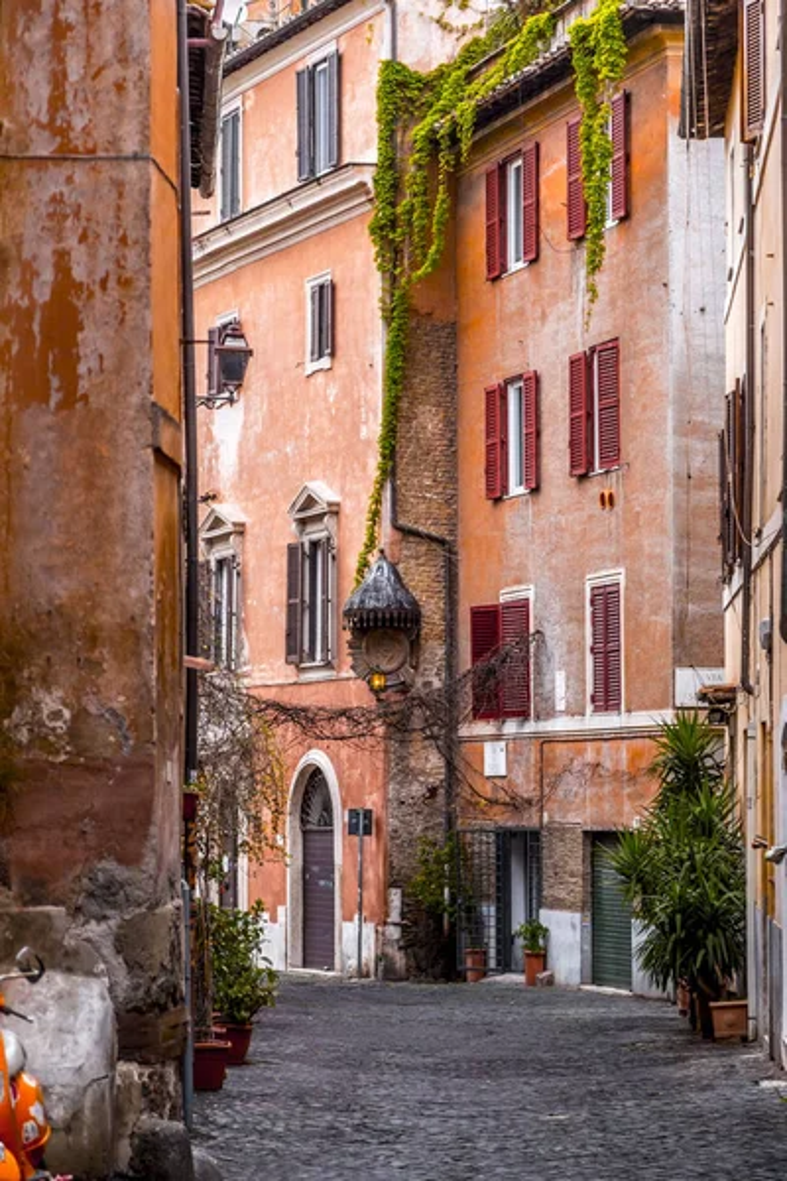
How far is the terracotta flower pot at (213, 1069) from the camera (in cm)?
1815.6
